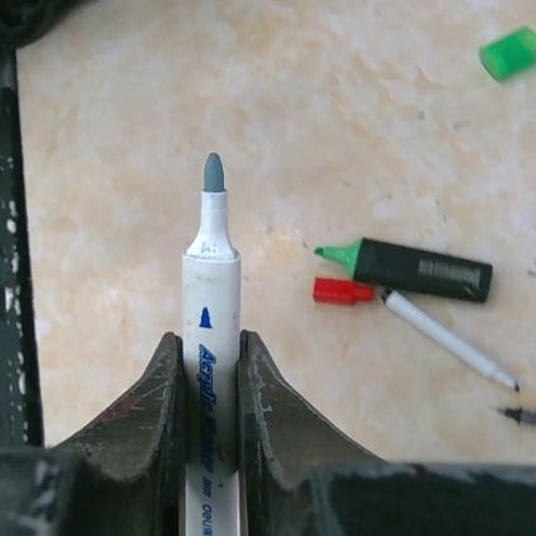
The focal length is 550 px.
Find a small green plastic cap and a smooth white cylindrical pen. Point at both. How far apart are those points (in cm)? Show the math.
Small green plastic cap: at (516, 52), depth ~ 34.9 cm
Smooth white cylindrical pen: at (400, 304), depth ~ 30.9 cm
Offset in the image plane ~ 18.1 cm
Depth offset = 34.9 - 30.9 = 4.0 cm
Total distance = sqrt(offset in the image plane**2 + depth offset**2) = sqrt(18.1**2 + 4.0**2) = 18.5 cm
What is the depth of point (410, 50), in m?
0.386
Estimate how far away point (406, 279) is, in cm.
30.9
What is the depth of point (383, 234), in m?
0.337
